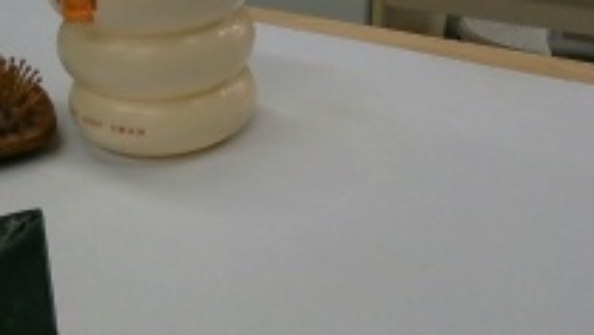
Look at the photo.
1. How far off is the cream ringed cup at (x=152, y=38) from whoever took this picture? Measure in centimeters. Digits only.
29.0
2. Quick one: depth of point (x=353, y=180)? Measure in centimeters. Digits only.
30.8
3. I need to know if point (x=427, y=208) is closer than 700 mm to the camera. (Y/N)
Y
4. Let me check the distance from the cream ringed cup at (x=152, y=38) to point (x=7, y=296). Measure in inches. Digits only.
9.1
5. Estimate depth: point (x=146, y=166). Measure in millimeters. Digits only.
321
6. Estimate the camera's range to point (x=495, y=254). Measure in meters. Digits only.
0.258
